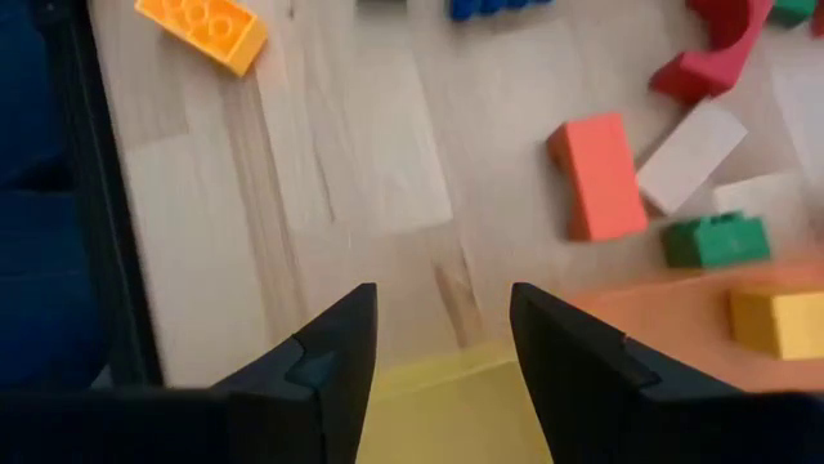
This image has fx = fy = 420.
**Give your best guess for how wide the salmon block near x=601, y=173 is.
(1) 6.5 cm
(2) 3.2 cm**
2

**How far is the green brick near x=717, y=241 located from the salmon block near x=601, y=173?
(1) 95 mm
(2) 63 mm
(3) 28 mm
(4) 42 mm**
2

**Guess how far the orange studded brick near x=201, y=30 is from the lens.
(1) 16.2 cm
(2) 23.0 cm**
2

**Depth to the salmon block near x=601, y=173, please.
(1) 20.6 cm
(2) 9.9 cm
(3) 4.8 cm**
1

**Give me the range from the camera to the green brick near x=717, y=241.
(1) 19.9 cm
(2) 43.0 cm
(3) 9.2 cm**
1

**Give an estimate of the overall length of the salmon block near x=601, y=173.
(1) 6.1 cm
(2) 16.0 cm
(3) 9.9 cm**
1

